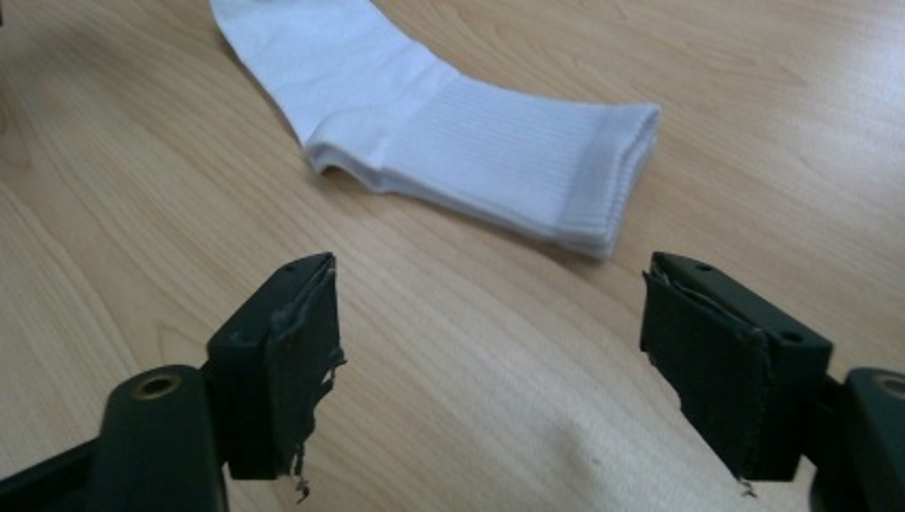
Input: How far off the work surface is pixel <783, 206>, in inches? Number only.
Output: 0.0
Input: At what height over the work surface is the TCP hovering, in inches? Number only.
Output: 2.4
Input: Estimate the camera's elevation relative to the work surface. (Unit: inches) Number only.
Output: 6.3
